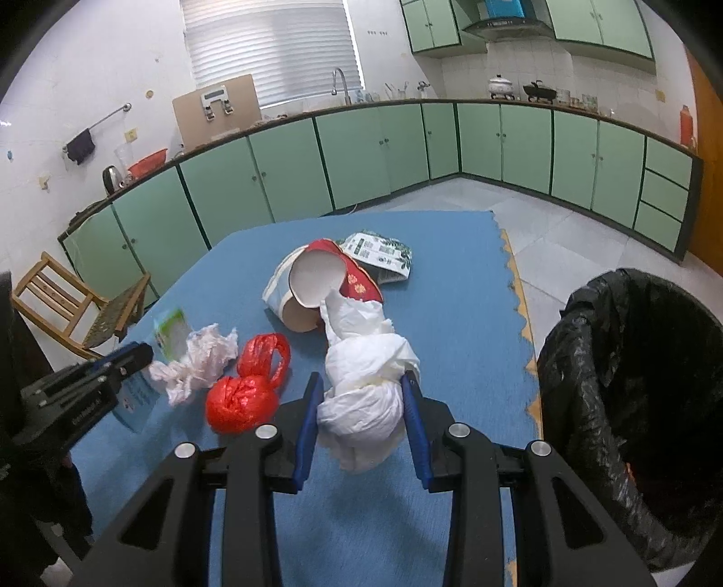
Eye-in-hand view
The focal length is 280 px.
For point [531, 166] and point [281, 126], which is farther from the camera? Point [531, 166].
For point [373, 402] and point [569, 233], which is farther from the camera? Point [569, 233].
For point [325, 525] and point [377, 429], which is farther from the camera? Point [325, 525].
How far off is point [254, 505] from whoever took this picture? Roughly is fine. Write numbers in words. Five centimetres.
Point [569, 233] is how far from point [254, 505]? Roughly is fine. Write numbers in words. One hundred eighty-nine centimetres.
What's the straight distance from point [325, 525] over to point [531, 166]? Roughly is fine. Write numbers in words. Two hundred forty-one centimetres.
